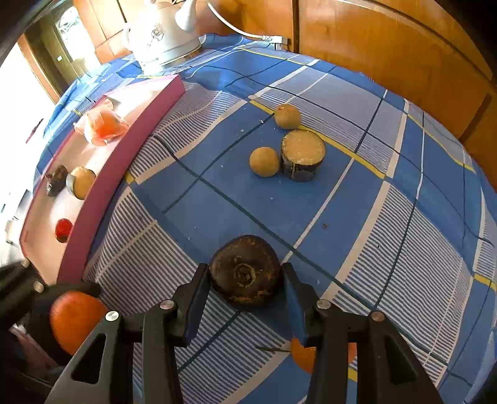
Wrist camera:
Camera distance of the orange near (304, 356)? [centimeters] 7.7 cm
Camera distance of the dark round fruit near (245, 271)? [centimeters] 10.3 cm
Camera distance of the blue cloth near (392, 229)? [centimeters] 12.1 cm
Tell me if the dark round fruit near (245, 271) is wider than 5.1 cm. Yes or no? no
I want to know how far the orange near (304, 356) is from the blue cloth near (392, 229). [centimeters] 11.8 cm
